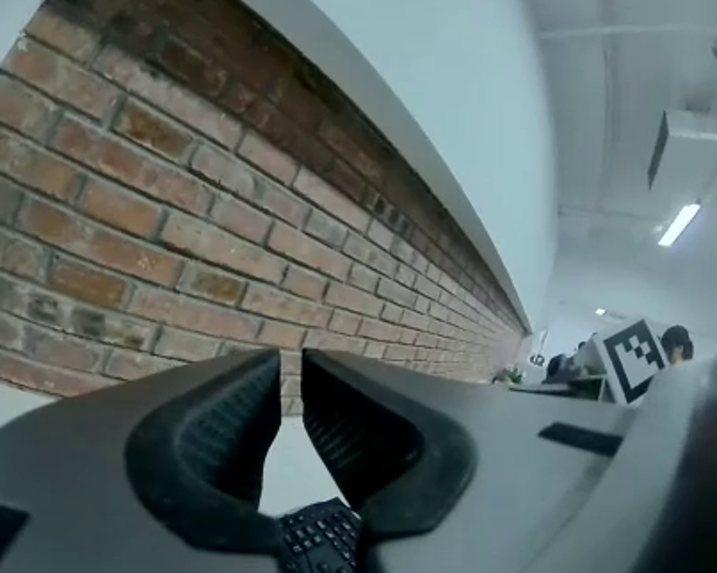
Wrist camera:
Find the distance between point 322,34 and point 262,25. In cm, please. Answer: 14.8
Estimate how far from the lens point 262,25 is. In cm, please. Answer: 35.1
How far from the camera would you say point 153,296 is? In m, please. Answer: 0.392
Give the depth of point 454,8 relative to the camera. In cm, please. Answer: 48.1
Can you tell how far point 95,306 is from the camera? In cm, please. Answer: 31.9
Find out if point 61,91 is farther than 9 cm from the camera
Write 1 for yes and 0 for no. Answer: 1
